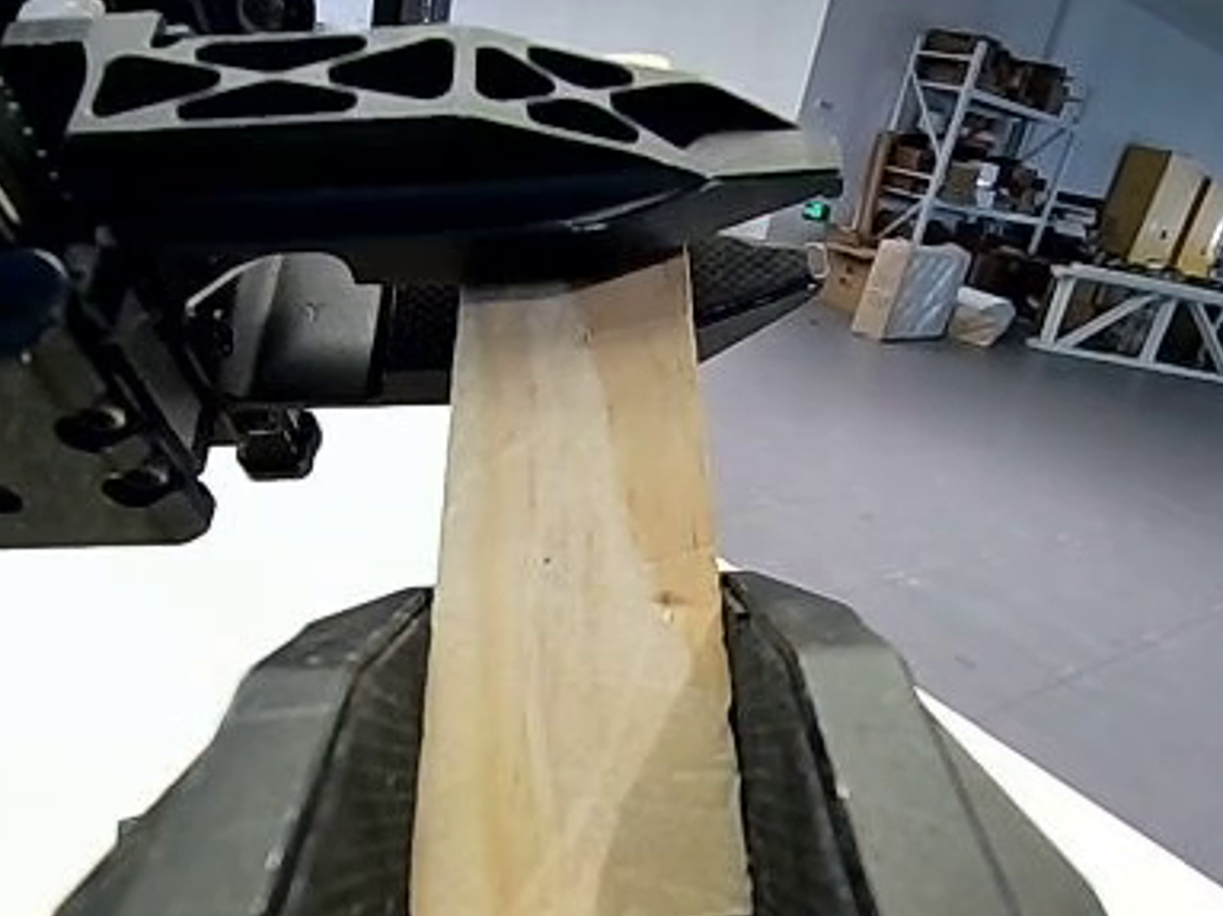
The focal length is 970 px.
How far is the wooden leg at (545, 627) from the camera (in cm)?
9.2
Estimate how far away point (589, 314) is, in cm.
10.8
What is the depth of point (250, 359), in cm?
14.6
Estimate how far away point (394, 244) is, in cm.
10.6
